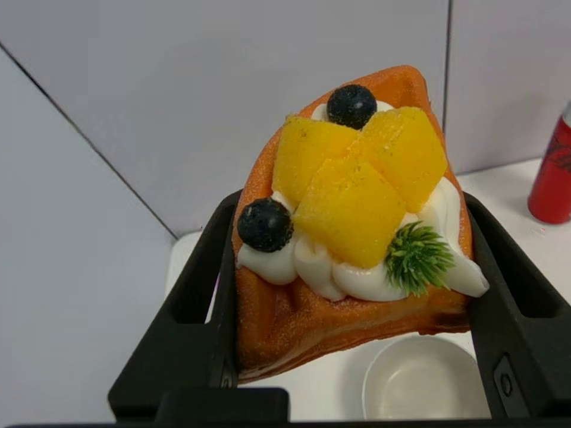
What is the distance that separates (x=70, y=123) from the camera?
0.42 meters

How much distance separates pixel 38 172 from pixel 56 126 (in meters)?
0.06

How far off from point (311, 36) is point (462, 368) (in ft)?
1.14

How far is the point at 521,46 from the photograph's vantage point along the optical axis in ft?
1.24

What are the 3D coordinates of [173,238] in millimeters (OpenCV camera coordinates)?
(-166, 37, 595)

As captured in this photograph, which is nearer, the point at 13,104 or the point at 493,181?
the point at 13,104

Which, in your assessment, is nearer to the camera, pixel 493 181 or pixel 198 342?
pixel 198 342

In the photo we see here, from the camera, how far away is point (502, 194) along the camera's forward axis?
0.49 metres

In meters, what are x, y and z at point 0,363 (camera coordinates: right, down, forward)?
(-0.205, 0.109, 0.296)

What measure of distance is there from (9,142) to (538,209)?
0.55 metres

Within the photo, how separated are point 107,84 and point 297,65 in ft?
0.62

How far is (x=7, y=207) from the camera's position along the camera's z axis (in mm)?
329

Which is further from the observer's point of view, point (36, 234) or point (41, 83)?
point (41, 83)

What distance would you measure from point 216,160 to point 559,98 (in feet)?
1.39

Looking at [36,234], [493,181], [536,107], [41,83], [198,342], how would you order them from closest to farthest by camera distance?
[198,342] → [36,234] → [41,83] → [536,107] → [493,181]

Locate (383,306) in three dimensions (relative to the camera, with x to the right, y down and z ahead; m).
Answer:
(0.022, 0.021, 0.086)

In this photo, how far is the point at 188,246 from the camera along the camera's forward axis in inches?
23.08

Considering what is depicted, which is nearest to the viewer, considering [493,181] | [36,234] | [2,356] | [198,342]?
[198,342]

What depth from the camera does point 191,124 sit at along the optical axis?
441 millimetres

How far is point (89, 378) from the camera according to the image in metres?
0.37

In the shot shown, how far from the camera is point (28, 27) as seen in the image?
355mm

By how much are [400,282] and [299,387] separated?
14.63 inches

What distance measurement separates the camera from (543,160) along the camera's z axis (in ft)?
1.30
